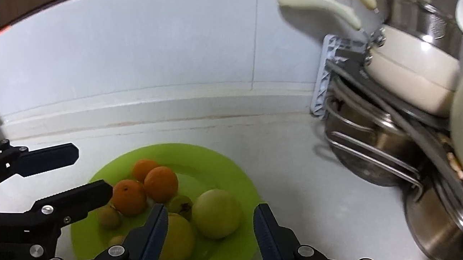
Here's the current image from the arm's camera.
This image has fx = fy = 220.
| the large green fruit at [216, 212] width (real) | 4.8 cm |
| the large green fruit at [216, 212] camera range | 20.1 cm |
